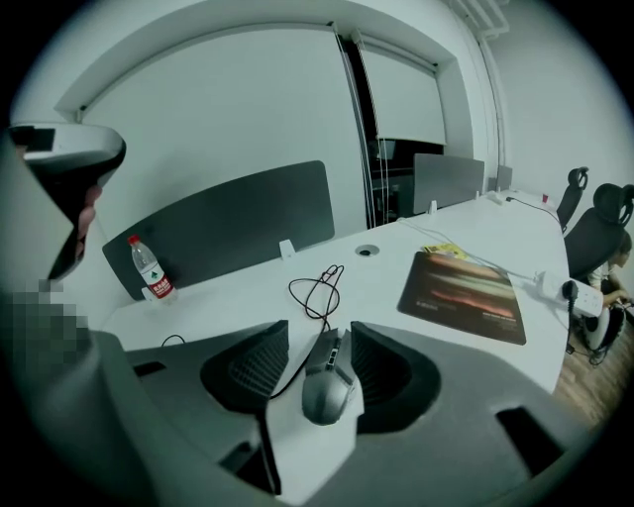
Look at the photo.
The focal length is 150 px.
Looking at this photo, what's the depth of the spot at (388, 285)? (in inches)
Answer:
That's 10.9 in.
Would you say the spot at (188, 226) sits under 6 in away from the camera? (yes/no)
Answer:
no
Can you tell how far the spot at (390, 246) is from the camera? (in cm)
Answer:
About 40.2 cm.
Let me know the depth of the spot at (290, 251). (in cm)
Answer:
It's about 43.7 cm away.
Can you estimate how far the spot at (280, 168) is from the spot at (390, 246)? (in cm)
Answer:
It comes to 36.3 cm.
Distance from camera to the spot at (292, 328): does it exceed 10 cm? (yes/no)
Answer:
yes
